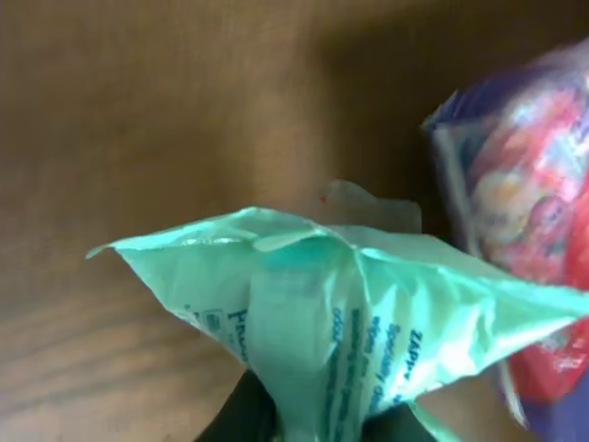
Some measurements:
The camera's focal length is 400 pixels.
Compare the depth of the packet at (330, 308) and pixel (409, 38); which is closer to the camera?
The packet at (330, 308)

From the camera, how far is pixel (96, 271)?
Roughly 0.142 m

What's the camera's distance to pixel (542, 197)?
Roughly 0.097 m

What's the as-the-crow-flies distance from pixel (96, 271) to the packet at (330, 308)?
Roughly 0.104 m

